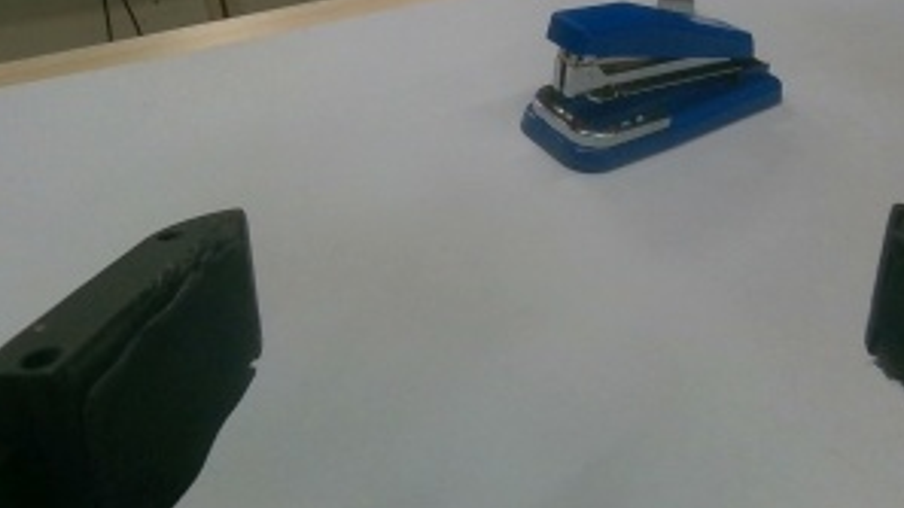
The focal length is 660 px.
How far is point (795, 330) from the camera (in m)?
0.22
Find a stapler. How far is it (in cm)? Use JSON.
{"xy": [665, 77], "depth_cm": 30.7}
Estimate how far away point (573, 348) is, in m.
0.21
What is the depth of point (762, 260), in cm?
24.3
